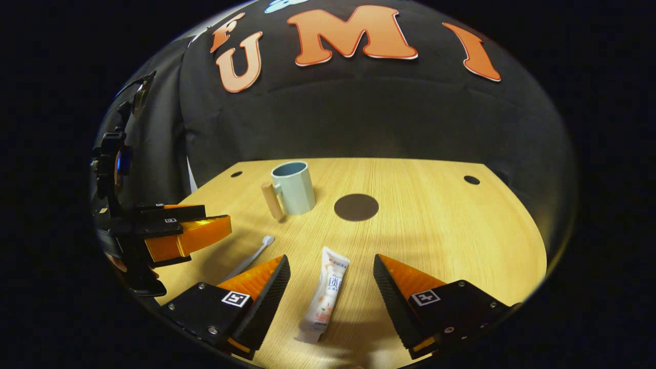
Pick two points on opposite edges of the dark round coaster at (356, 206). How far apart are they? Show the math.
Actual size ≈ 9.6 cm
Opposite edges: (334, 207), (378, 207)
Size in the image = 378 - 334 = 44 px
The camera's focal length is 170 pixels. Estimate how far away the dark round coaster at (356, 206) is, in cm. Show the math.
Distance from the camera = focal length × actual size / size in the image = 170 × 9.6 / 44 = 37.1 cm
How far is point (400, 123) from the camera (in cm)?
48.4
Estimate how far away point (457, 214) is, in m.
0.286
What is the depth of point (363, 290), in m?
0.200
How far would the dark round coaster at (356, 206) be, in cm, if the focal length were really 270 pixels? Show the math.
Distance from the camera = focal length × actual size / size in the image = 270 × 9.6 / 44 = 58.9 cm
